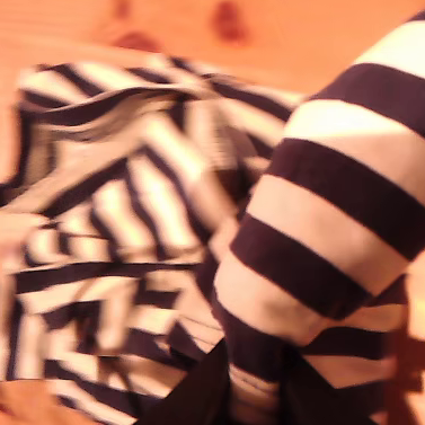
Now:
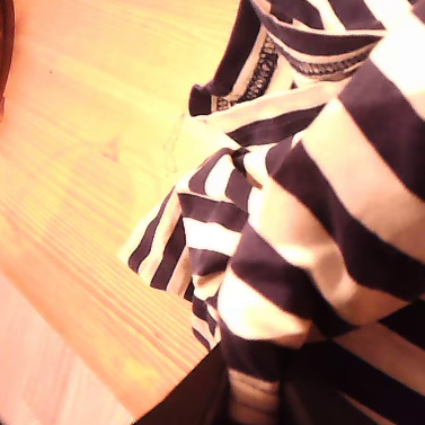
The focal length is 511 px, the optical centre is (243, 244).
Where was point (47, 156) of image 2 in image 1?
out of view
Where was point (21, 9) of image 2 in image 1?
out of view
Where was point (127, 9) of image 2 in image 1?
out of view
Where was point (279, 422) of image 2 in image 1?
on the gripper
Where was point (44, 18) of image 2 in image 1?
out of view
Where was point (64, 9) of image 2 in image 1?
out of view
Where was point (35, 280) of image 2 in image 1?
out of view
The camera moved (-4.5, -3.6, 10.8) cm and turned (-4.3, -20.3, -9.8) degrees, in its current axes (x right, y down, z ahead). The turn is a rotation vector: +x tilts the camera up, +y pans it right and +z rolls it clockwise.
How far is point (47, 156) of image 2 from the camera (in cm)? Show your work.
In image 1: out of view, so can't triangulate
Depth ≈ 38.8 cm
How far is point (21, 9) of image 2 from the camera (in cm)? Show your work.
In image 1: out of view, so can't triangulate
Depth ≈ 43.2 cm
